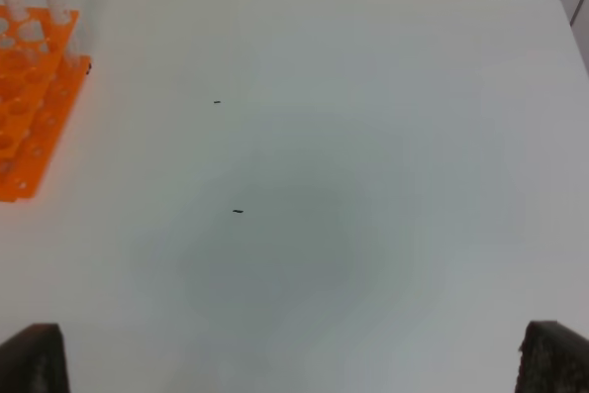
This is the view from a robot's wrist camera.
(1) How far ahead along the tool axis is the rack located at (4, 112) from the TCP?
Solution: 12.4 inches forward.
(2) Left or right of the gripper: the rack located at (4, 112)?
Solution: My answer: left.
